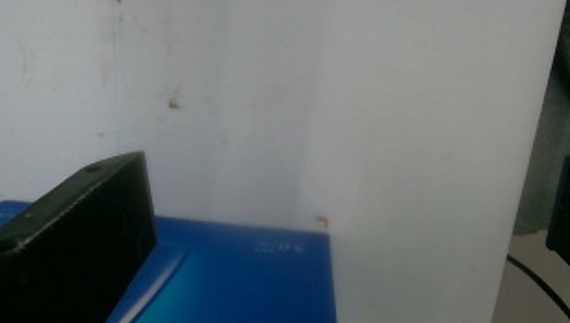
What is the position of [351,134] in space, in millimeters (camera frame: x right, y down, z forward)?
(48, -19, 284)

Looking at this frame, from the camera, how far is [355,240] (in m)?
0.306

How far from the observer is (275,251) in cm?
27.2

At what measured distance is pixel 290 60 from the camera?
0.273 meters

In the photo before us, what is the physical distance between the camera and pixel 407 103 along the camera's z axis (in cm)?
27.5

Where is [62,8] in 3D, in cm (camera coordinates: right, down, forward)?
(-14.7, -10.2, 27.3)

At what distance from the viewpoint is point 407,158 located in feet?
0.939

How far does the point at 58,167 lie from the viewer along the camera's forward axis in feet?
0.997

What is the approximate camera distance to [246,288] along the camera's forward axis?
0.227 meters

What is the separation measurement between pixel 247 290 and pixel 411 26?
0.640 ft

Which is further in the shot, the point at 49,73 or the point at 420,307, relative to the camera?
the point at 420,307

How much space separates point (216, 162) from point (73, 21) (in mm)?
133

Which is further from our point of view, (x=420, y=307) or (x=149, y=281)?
(x=420, y=307)

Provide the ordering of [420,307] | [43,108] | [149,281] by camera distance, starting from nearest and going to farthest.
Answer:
[149,281] < [43,108] < [420,307]

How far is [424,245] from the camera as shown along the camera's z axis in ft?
0.998

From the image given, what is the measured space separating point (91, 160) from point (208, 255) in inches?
4.62

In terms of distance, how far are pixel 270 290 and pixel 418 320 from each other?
0.161 metres

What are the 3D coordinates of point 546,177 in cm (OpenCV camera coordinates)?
(24.9, 1.5, 36.6)

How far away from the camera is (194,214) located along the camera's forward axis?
1.009 ft

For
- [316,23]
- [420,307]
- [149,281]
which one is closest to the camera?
[149,281]

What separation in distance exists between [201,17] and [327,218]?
6.56 inches

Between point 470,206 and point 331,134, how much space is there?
11.9cm

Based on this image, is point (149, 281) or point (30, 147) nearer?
point (149, 281)
